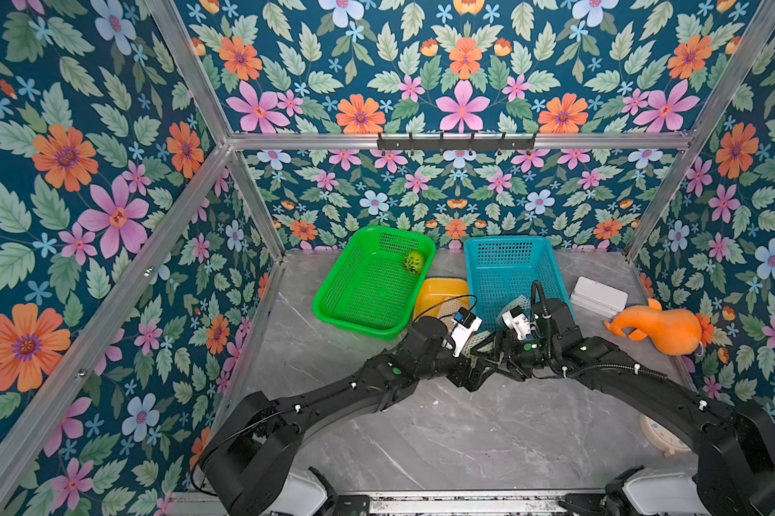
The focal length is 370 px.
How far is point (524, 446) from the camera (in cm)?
84.2
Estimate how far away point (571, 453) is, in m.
0.833
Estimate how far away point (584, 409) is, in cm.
89.8
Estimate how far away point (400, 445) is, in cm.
85.0
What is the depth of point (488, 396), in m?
0.918
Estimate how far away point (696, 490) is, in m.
0.489
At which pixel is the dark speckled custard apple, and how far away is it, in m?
(413, 262), 1.111 m
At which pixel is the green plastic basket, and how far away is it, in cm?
(370, 291), 111.7 cm
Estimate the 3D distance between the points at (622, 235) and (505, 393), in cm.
69.3
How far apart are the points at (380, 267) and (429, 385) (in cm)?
42.0
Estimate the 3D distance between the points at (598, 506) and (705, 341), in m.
0.507
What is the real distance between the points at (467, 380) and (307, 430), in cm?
34.6
